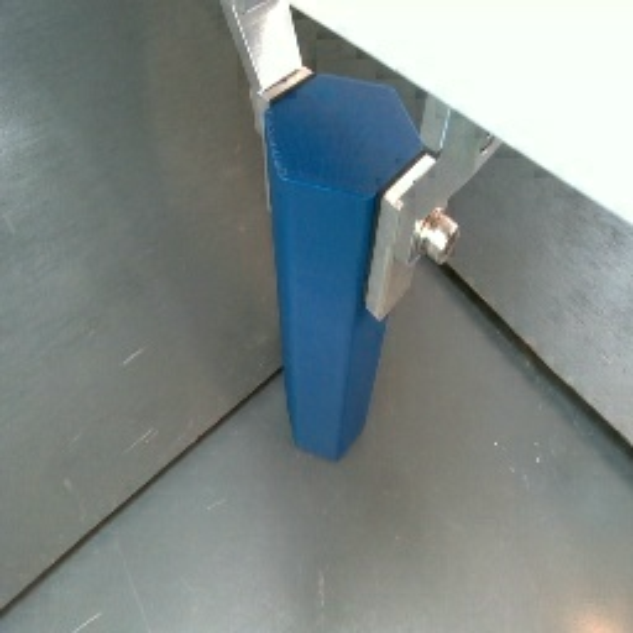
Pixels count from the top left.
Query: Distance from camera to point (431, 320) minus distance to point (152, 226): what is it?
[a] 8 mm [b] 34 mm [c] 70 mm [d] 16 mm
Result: [c] 70 mm
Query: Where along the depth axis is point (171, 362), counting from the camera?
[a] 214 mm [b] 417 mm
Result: [a] 214 mm
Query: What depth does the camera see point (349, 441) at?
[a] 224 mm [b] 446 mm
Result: [a] 224 mm
